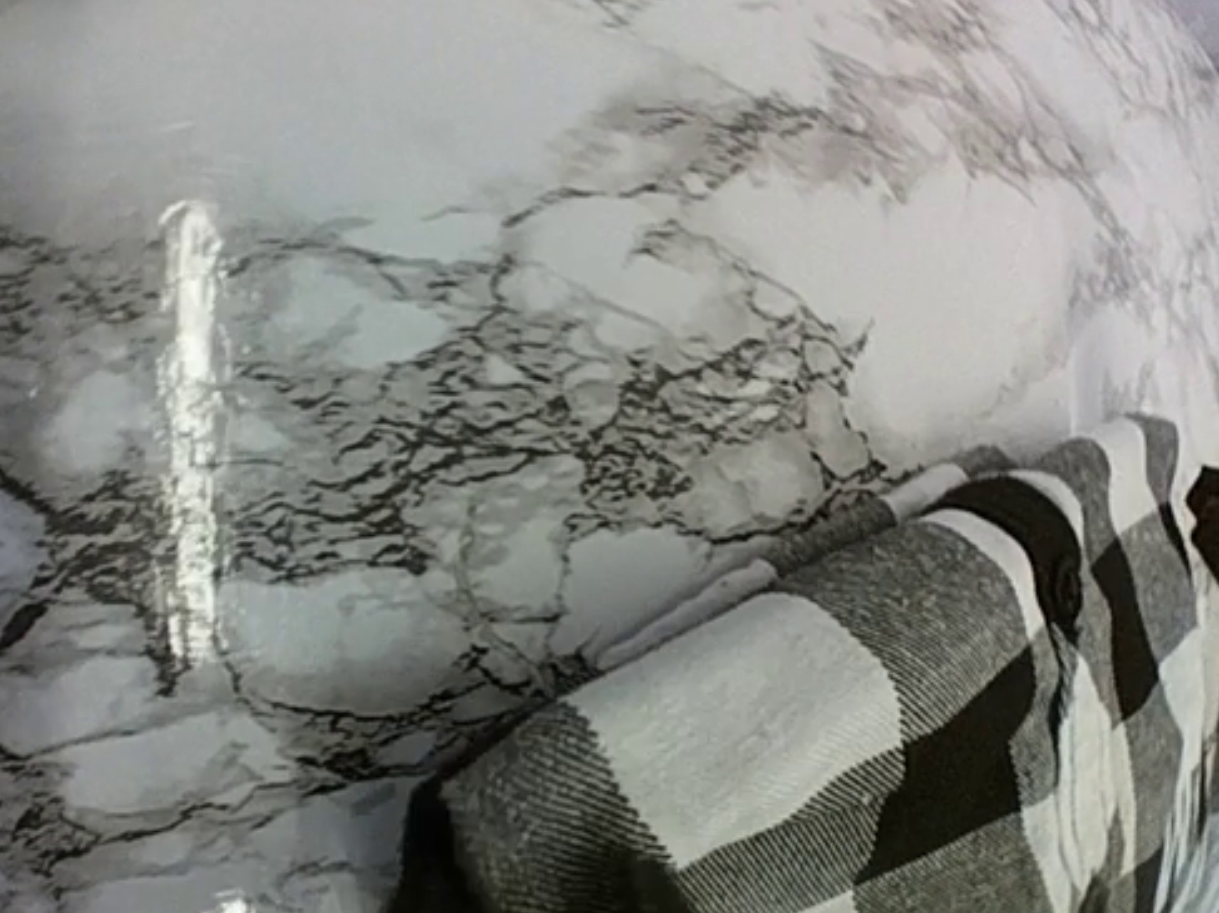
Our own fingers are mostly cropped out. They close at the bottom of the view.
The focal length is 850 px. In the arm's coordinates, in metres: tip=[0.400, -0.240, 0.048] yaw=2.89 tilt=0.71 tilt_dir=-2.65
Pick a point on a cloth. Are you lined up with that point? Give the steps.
Cloth: at (899, 786)
Going straight down, the gripper lands at: (540, 898)
Error right in the image ≈ 0.053 m
Error up in the image ≈ 0.005 m
Image right, in the arm's axes = (cos(yaw), sin(yaw)) = (cos(2.89), sin(2.89)) = (-0.969, 0.249)
Image up, in the arm's axes = (-sin(yaw), cos(yaw)) = (-0.249, -0.969)
Move = error right · image right + error up · image up = 0.053 · (-0.969, 0.249) + 0.005 · (-0.249, -0.969) = (-0.053, 0.008) m
Target = tip + move = (0.400, -0.240) + (-0.053, 0.008) = (0.347, -0.232) m
Length of the move = √((-0.053)² + 0.008²) = 0.054 m
Lined up (within 0.02 m)? 0.054 ≥ 0.02, so no
